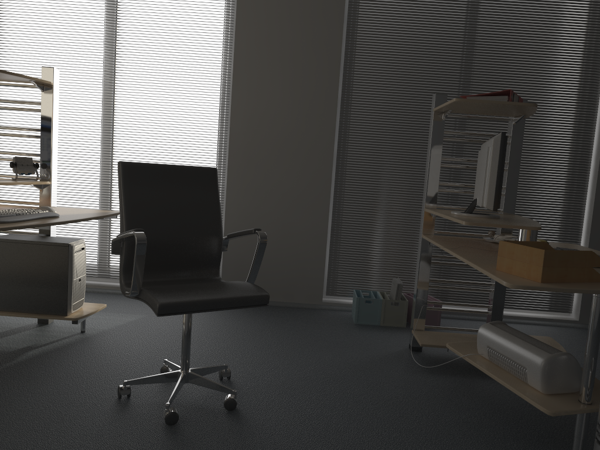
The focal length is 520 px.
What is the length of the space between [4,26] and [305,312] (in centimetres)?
315

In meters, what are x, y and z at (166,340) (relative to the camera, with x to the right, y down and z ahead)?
(-0.80, 0.69, 3.10)

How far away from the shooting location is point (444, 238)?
3.00m

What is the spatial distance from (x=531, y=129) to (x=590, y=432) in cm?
239

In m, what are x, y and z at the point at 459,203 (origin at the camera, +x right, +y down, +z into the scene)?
(1.23, -0.17, 4.03)

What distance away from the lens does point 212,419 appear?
7.16ft

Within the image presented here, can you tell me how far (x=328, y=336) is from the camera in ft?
11.1

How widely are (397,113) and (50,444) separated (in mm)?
3129

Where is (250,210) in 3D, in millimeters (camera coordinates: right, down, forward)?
(-381, -110, 3996)

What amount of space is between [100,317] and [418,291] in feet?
6.80

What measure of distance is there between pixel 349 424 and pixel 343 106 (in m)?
2.49

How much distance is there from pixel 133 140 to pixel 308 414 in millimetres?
2637

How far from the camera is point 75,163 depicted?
417cm

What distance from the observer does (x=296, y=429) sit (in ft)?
7.03

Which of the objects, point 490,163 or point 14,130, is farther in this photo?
point 14,130

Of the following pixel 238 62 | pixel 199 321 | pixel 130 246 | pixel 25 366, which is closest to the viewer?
pixel 130 246

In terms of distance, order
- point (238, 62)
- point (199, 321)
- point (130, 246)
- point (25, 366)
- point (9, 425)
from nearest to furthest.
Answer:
point (9, 425) < point (130, 246) < point (25, 366) < point (199, 321) < point (238, 62)

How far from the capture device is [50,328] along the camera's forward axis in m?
3.16

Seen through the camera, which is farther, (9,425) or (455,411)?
(455,411)

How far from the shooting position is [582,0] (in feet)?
12.7

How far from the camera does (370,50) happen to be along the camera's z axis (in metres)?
3.93

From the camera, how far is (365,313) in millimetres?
3709
